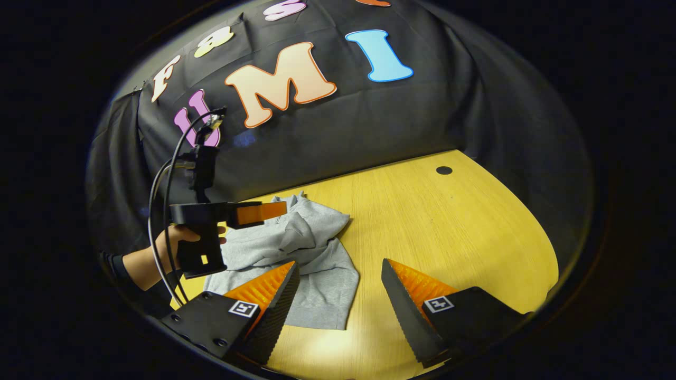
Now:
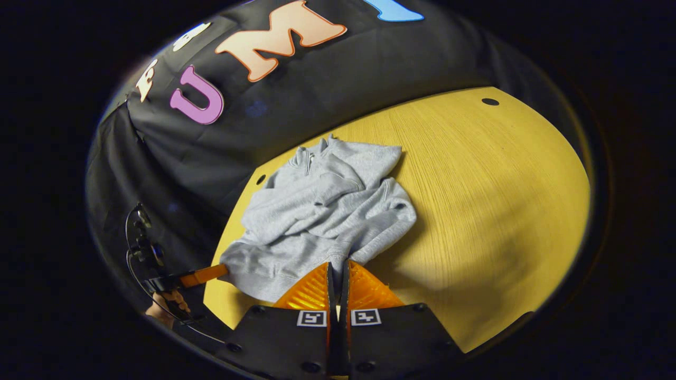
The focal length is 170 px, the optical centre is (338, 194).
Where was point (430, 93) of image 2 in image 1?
[394, 161]
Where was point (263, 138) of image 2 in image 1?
[245, 179]
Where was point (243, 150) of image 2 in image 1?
[226, 185]
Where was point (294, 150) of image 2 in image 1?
[270, 196]
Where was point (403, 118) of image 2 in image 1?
[362, 185]
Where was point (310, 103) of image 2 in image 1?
[290, 159]
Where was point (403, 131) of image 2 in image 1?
[357, 198]
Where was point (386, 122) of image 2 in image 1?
[348, 187]
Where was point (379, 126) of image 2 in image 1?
[341, 190]
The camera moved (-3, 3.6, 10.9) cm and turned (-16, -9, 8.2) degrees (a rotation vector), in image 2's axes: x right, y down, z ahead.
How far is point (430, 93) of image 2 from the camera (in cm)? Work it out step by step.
Match in image 1: (394, 161)
Lens distortion: too large to triangulate
Estimated depth: about 39.6 cm
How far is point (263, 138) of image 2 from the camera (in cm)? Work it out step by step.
Match in image 1: (245, 179)
Lens distortion: too large to triangulate
Estimated depth: about 61.3 cm
